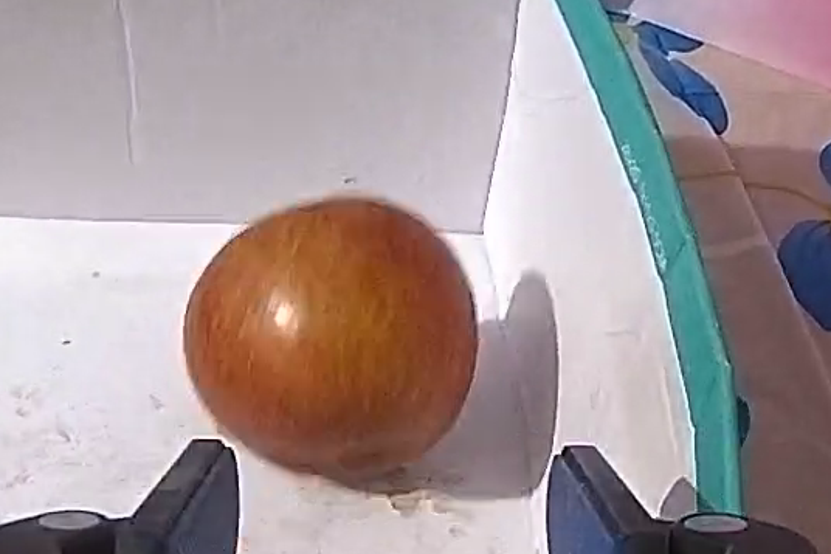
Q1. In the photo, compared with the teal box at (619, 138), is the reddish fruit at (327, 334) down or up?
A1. down

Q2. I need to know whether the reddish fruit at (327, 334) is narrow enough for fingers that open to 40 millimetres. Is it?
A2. no

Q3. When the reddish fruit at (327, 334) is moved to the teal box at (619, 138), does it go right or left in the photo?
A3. right

